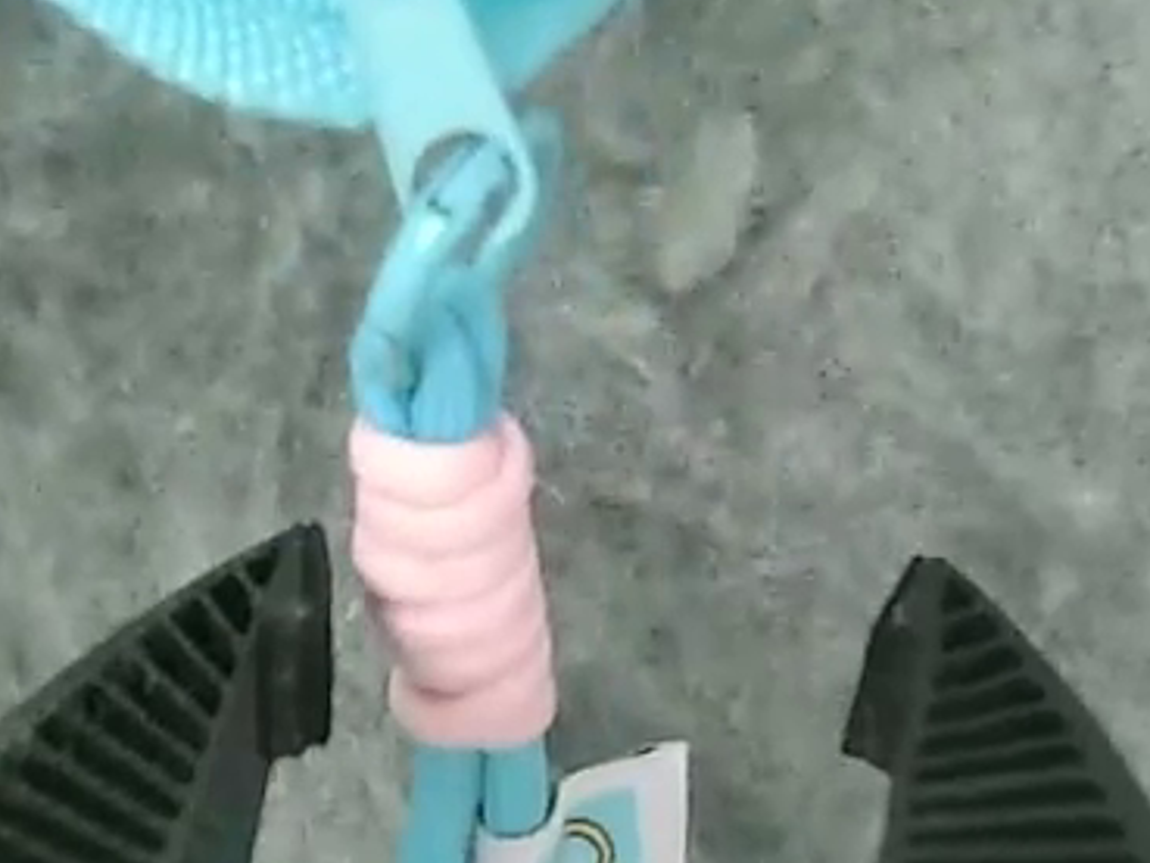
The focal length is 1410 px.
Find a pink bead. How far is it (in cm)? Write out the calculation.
Pixel: (456, 574)
Edges: (370, 592), (540, 573)
Size in the image = sqrt((540 - 370)^2 + (592 - 573)^2) = 171 px
Real size: about 1.5 cm
Depth = focal length * real size / size in the image = 1410 * 1.5 / 171 = 12.4 cm
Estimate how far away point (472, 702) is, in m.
0.131
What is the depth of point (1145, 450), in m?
0.177
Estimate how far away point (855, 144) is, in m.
0.180
